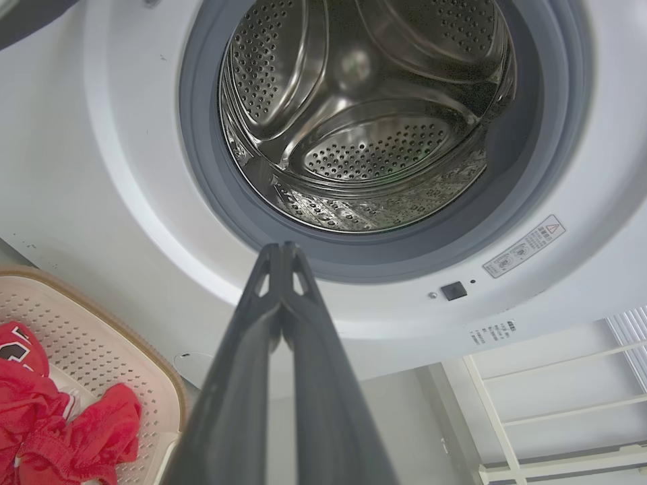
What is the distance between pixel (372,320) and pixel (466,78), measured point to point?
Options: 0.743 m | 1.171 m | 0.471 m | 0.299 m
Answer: 0.471 m
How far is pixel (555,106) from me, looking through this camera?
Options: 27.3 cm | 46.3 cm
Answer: 27.3 cm
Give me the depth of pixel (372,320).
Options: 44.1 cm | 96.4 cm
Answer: 44.1 cm
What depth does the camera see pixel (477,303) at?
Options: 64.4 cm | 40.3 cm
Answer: 40.3 cm
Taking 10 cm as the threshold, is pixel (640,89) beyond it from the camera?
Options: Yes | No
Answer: Yes
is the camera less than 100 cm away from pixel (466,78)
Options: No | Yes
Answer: Yes
